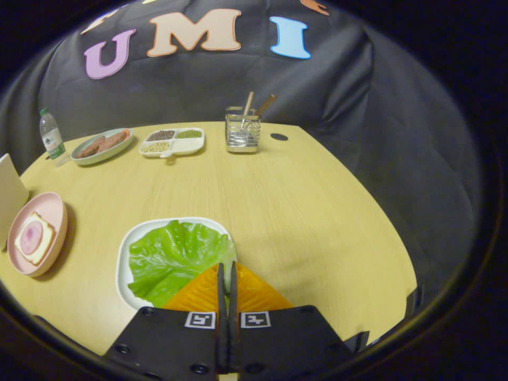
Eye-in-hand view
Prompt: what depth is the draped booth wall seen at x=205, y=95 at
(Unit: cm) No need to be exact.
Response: 58 cm, roughly.

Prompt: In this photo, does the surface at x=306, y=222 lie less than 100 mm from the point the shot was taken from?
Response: no

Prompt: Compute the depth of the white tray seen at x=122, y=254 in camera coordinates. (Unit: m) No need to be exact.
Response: 0.16 m from the camera.

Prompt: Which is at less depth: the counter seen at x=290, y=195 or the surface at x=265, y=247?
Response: The closer one is the surface at x=265, y=247.

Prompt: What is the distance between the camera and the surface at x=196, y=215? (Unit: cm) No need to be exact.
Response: Roughly 25 cm from the viewpoint.

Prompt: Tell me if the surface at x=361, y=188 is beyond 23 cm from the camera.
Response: yes

